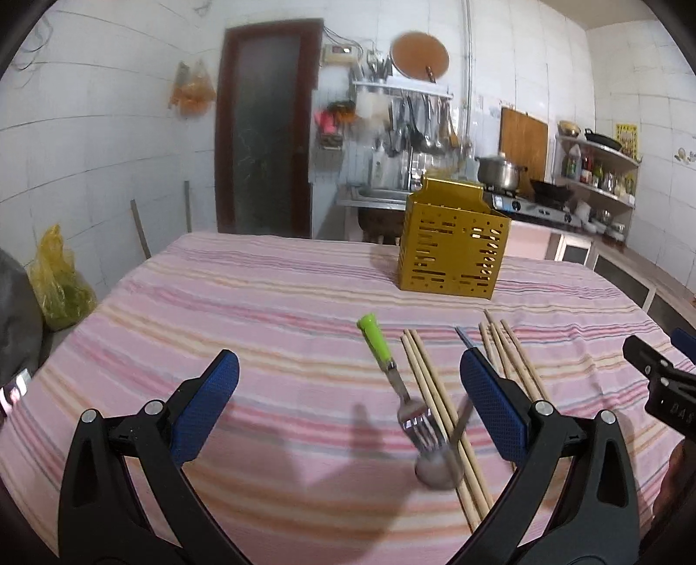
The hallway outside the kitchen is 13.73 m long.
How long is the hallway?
The hallway is 13.73 m long.
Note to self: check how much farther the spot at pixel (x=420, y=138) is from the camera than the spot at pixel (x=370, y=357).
41.5 inches
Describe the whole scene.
This is a white-tiled kitchen seen from behind a black gripper with blue pads. A table with a pink striped cloth holds chopsticks, a fork, a spoon and a yellow slotted holder. Behind it are a dark door, hanging utensils, a stove with pots and corner shelves.
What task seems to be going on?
Sorting utensils on a table
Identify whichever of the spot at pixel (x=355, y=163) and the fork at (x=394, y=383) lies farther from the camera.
the spot at pixel (x=355, y=163)
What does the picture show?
A two-fingered gripper is held over a table with a striped cloth, where a fork, a spoon and several chopsticks lie in front of a yellow utensil holder.
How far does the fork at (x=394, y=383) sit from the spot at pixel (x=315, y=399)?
2.8 inches
